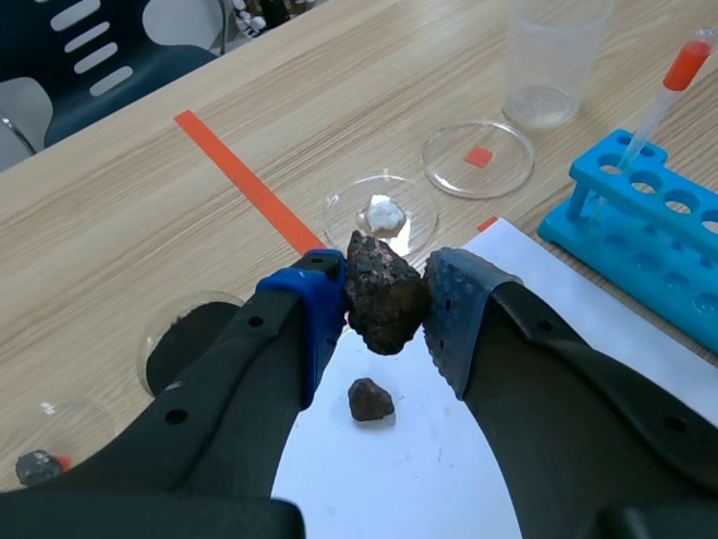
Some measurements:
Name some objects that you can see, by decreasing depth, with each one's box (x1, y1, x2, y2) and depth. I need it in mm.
clear petri dish: [423, 121, 535, 198], 426 mm
orange tape strip: [464, 145, 493, 168], 425 mm
clear petri dish: [323, 173, 439, 256], 410 mm
orange tape strip: [175, 111, 324, 254], 400 mm
white rock: [366, 199, 406, 234], 385 mm
clear petri dish: [136, 292, 244, 396], 362 mm
black powder: [145, 302, 240, 395], 356 mm
gray rock: [15, 449, 63, 487], 298 mm
orange tape strip: [664, 42, 710, 91], 225 mm
plastic pipette: [591, 27, 718, 225], 224 mm

